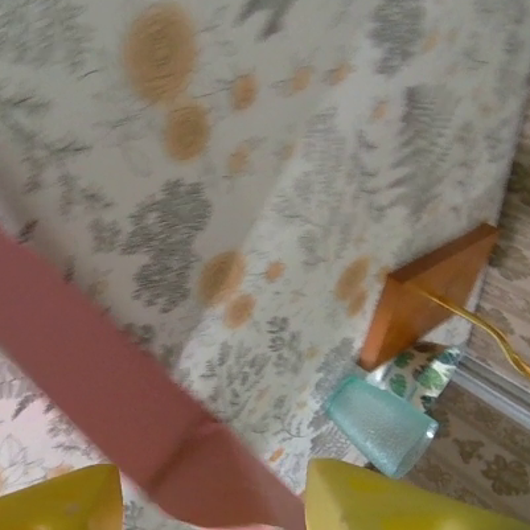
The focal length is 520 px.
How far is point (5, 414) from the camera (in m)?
0.273
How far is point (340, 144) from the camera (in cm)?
34.7
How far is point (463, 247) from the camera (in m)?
0.567
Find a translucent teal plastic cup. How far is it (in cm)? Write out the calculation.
Pixel: (383, 426)
Opposite edges: (359, 449), (397, 395)
Size in the image = √((397 − 359)² + (449 − 395)²) = 66 px
Actual size ≈ 7.0 cm
Depth = focal length × actual size / size in the image = 520 × 7.0 / 66 = 55.2 cm
